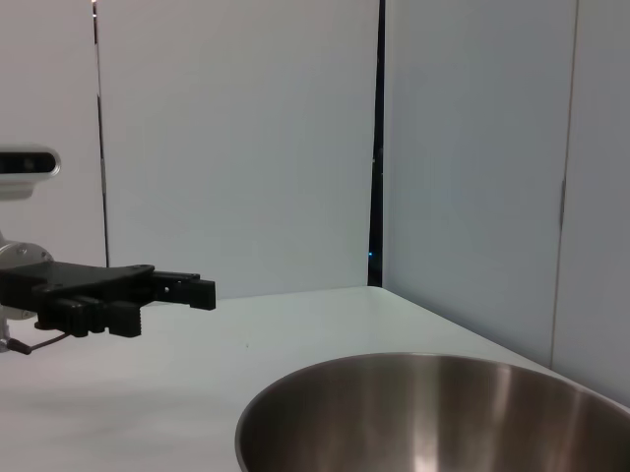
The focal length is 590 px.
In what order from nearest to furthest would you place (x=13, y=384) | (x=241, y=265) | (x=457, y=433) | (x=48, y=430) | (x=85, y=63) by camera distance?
(x=457, y=433) < (x=48, y=430) < (x=13, y=384) < (x=85, y=63) < (x=241, y=265)

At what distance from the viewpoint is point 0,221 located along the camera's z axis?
2.486ft

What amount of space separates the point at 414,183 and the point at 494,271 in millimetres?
220

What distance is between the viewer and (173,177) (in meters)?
0.834

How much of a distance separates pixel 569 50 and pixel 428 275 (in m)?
0.381

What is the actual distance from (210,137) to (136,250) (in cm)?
18.9

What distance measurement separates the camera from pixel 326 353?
68.8cm

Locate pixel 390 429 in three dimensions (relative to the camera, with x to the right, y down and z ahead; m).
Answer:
(0.047, 0.132, 0.412)

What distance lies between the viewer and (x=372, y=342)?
72.9cm

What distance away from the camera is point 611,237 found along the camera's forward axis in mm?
568

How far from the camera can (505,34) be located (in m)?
0.694

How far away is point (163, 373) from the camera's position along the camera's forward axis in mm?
621

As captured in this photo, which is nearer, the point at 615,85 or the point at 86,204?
the point at 615,85

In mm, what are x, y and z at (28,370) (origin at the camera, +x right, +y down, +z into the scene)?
(-303, 137, 621)

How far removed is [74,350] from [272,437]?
41.0cm

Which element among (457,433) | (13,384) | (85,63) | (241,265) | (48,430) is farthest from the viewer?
(241,265)

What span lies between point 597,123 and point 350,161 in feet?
1.401

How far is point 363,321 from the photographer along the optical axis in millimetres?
815

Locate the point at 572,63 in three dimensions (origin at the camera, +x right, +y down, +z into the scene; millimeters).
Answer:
(251, -175, 603)

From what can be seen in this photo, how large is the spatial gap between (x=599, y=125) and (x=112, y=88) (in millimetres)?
580

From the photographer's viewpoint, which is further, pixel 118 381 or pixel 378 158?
pixel 378 158

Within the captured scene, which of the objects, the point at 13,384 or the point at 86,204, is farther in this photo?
the point at 86,204

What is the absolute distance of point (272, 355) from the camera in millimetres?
677
